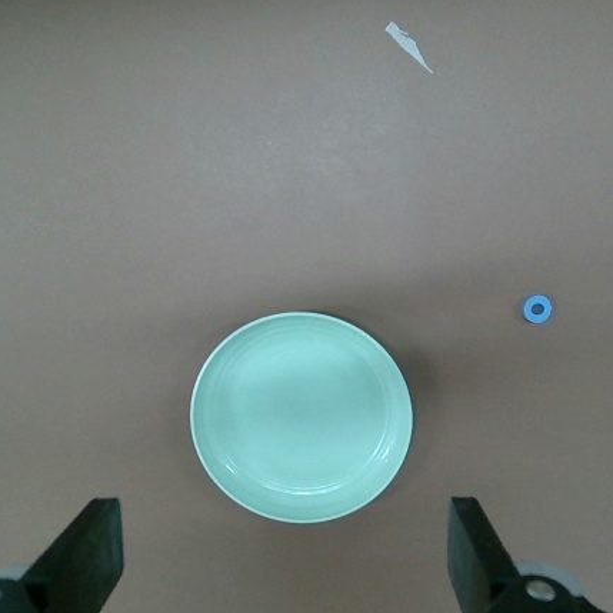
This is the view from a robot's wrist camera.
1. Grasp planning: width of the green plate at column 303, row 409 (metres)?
Around 0.197 m across.
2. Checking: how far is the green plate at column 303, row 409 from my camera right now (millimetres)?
The depth is 512 mm.
